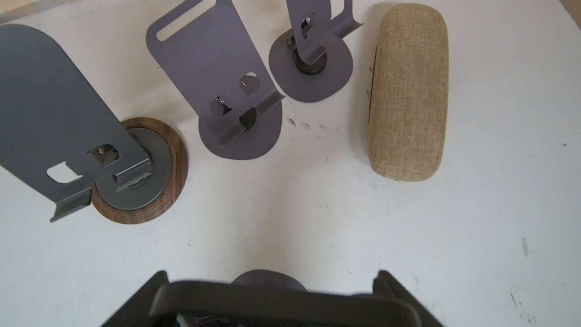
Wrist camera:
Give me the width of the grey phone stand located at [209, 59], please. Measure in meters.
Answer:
0.059 meters
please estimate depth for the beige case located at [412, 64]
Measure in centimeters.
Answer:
21.5 centimeters
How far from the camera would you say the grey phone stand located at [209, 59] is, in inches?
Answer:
6.5 inches
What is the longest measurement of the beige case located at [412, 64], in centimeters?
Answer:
15.7 centimeters
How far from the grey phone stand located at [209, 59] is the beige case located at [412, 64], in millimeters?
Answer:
172 millimeters
